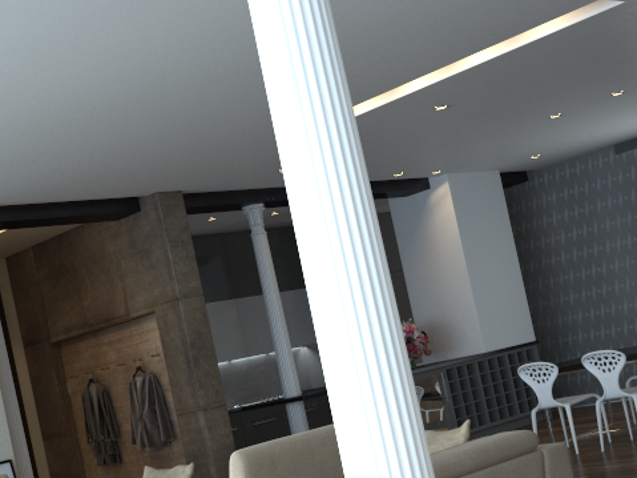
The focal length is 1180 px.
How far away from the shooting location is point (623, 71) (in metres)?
9.42

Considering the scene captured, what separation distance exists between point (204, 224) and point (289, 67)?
11.1 m

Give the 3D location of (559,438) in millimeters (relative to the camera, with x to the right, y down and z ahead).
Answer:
(2339, 1940, 11245)

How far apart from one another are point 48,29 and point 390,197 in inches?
319

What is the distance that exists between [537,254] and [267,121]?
6828 mm

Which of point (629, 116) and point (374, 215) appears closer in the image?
point (374, 215)

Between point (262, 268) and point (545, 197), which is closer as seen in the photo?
point (262, 268)

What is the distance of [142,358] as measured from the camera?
11301 millimetres

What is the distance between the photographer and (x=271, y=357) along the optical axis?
15.0 m

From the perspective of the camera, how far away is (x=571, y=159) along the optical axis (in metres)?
14.2

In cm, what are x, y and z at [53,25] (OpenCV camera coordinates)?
(-122, -98, 569)

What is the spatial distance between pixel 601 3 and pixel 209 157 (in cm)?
355

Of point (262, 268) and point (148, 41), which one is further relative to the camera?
point (262, 268)

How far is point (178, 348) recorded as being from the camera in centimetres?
1066

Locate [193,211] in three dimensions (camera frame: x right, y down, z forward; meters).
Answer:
(-1.19, -0.26, 11.54)

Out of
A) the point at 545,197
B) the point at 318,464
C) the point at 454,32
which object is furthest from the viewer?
the point at 545,197

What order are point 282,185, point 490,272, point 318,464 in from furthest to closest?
point 490,272, point 282,185, point 318,464

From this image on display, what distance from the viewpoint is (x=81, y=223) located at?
10.9 metres

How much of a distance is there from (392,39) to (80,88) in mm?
1820

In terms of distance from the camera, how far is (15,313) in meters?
12.8

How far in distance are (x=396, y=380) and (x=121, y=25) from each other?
396cm

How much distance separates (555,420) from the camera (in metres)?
13.3

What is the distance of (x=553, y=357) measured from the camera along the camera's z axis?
14.6m
